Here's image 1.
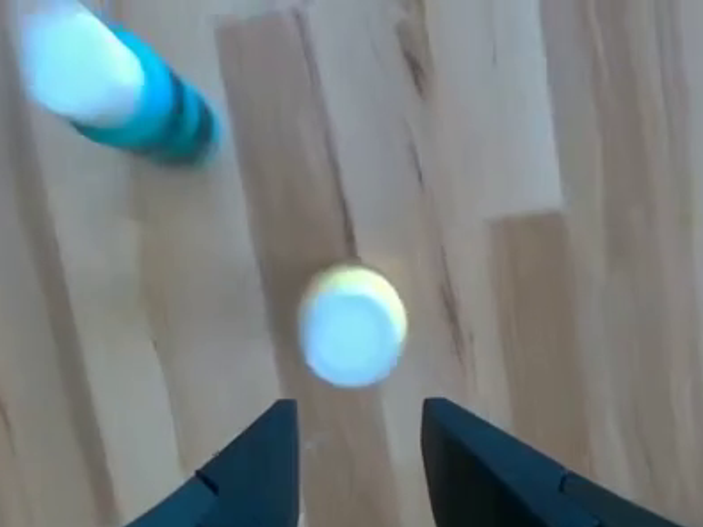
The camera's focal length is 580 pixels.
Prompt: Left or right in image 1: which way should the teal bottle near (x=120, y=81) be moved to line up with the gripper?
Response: right

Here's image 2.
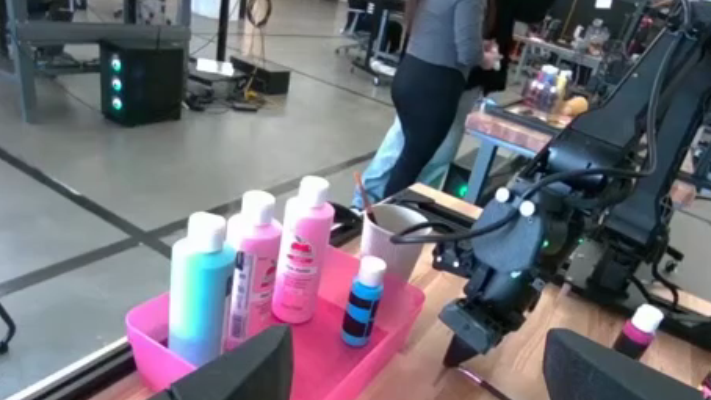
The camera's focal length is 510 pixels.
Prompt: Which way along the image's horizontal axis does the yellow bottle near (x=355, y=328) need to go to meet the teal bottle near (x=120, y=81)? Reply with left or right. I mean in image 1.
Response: left

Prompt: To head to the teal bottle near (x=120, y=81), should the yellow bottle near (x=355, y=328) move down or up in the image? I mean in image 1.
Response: up

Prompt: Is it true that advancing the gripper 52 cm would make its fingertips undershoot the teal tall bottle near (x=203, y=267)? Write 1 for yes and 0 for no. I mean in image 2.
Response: 0

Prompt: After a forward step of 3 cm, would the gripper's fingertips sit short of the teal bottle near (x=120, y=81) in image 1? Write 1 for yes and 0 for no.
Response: 1

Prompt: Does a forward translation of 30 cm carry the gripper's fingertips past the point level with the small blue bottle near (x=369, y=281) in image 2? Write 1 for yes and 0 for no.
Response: 0

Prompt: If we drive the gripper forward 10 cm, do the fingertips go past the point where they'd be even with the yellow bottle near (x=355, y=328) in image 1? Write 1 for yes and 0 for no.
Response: 1

